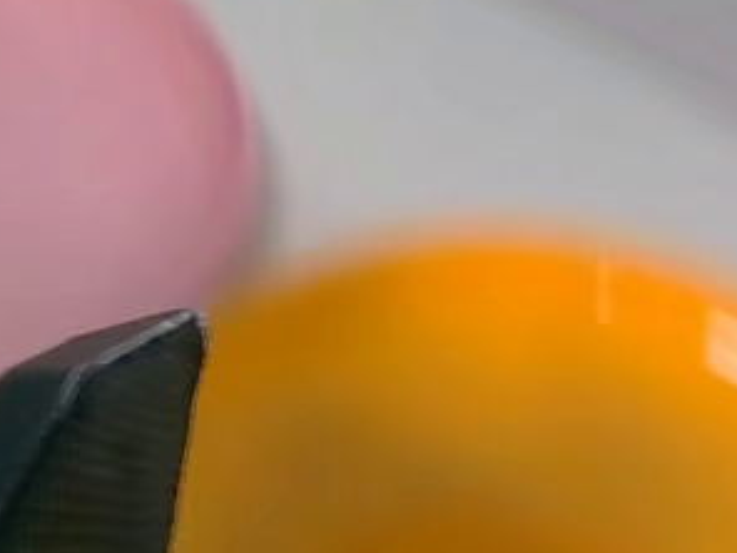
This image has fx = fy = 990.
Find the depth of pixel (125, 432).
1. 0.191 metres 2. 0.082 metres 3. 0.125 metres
2
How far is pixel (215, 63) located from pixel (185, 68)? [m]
0.010 metres.
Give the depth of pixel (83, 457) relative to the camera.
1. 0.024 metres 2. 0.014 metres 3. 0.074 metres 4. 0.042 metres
3
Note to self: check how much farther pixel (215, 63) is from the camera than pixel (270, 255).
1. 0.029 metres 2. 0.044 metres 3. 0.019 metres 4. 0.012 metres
2
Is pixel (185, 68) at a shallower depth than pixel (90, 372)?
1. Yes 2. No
2
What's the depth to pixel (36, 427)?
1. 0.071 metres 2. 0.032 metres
1
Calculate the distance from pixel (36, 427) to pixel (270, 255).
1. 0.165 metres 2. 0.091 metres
1
